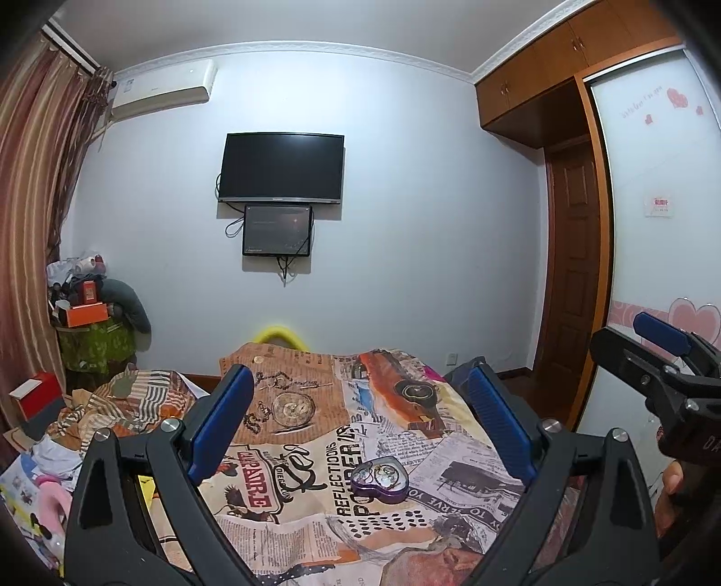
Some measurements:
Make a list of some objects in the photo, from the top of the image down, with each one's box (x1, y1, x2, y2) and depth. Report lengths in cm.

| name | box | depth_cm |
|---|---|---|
| brown wooden door | [476, 68, 509, 126] | 151.1 |
| black flat-screen television | [218, 133, 344, 204] | 140.3 |
| brown wooden door | [532, 142, 600, 422] | 159.7 |
| black small monitor | [242, 204, 312, 256] | 145.8 |
| yellow curved object | [253, 325, 310, 352] | 160.0 |
| patterned blanket | [199, 343, 524, 586] | 37.0 |
| purple heart-shaped tin | [350, 456, 410, 504] | 39.8 |

